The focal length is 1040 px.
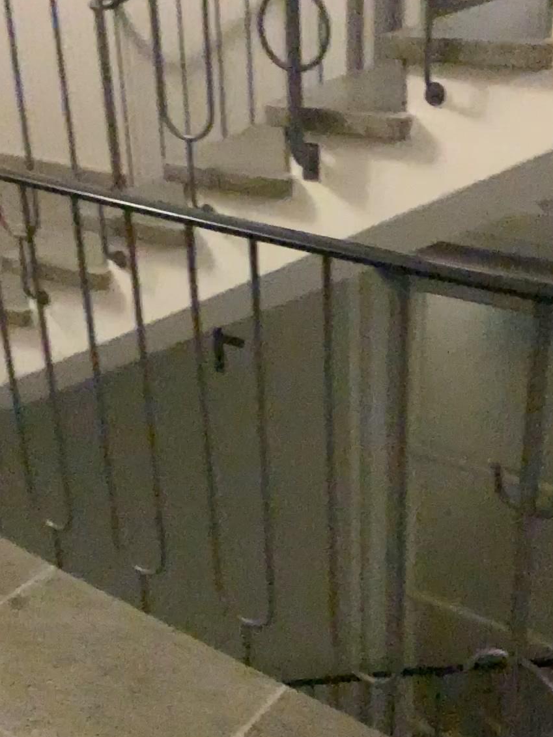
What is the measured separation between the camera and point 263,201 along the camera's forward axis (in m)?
2.47

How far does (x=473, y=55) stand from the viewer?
6.80ft

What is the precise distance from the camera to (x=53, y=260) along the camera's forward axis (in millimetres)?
2826

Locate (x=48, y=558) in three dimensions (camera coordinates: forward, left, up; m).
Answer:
(2.40, 0.52, -0.43)

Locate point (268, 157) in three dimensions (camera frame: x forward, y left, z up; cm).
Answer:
(266, 2, 54)

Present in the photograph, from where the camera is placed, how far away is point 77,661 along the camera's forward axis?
2.09 m

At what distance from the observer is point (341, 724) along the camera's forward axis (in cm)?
191

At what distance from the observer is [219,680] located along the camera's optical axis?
2028mm

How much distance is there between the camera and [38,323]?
2.39 meters

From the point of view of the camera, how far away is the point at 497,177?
86.8 inches

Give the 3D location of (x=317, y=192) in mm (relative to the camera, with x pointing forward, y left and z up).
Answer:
(2375, -93, 402)

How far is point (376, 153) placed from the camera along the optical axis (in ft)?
7.50
